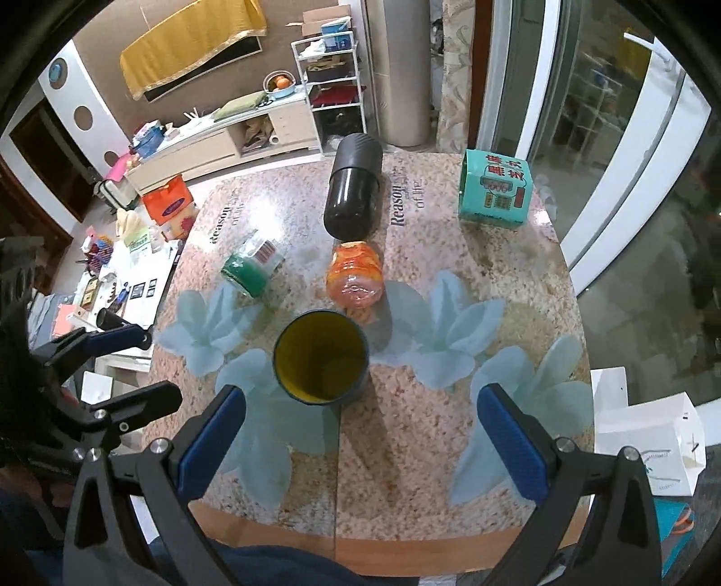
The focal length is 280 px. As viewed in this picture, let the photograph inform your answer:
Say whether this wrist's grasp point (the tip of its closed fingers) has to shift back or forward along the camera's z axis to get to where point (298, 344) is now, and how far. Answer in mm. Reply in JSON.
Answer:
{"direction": "forward", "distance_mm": 112}

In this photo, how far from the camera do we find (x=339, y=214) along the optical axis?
33.4cm

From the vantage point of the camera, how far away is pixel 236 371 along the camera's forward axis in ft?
1.078

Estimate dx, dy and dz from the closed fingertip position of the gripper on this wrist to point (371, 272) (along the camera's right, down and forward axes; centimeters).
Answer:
(0.8, -7.3, 16.6)

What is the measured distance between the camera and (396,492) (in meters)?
0.250

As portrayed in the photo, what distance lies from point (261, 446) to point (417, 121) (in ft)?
5.778

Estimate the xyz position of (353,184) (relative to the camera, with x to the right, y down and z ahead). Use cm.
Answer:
(-1.3, -16.3, 34.3)

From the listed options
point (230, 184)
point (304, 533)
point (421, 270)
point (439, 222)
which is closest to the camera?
point (304, 533)

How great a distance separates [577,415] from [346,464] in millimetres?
290

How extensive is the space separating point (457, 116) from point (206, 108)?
182.1 centimetres

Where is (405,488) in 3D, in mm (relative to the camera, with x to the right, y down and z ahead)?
(47, 197, 251)

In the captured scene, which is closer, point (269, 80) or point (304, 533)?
point (304, 533)

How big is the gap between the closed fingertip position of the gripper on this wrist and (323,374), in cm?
18.9

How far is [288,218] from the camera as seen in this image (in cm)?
42.4

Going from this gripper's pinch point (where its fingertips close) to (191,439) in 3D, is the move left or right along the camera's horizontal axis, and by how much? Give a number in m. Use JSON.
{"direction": "left", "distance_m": 0.057}

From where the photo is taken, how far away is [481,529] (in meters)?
0.215

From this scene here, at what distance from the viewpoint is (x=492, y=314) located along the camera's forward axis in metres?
0.318

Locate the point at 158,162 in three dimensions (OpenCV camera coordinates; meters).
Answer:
(-1.608, -1.138, 1.507)

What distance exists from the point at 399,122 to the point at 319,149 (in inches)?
22.31

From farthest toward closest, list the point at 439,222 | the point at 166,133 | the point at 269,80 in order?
the point at 166,133, the point at 269,80, the point at 439,222

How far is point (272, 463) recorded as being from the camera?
0.277 m

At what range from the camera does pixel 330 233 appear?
1.206 feet

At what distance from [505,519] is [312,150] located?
6.610 feet

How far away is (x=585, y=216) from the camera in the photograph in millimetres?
601

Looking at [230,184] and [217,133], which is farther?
[217,133]

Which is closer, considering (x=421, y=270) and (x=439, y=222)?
(x=421, y=270)

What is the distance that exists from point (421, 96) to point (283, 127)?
0.894m
